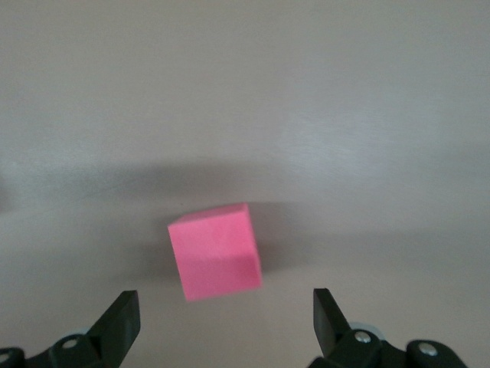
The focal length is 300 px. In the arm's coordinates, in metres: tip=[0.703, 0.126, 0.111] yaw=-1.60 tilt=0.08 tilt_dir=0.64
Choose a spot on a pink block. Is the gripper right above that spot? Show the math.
Pink block: pixel (213, 241)
Where the gripper would land: (235, 263)
Error right in the picture ~ -0.015 m
Error up in the picture ~ 0.017 m
Picture right, in the arm's axes = (cos(yaw), sin(yaw)) = (cos(-1.60), sin(-1.60)) = (-0.029, -1.000)
Picture up, in the arm's axes = (-sin(yaw), cos(yaw)) = (1.000, -0.029)
Move = error right * picture right + error up * picture up = -0.015 * (-0.029, -1.000) + 0.017 * (1.000, -0.029) = (0.017, 0.015) m
Goal = tip + move = (0.703, 0.126) + (0.017, 0.015) = (0.720, 0.141) m
Distance to move = sqrt(0.017**2 + 0.015**2) = 0.023 m
Lined up (within 0.02 m)? 0.023 >= 0.02, so no
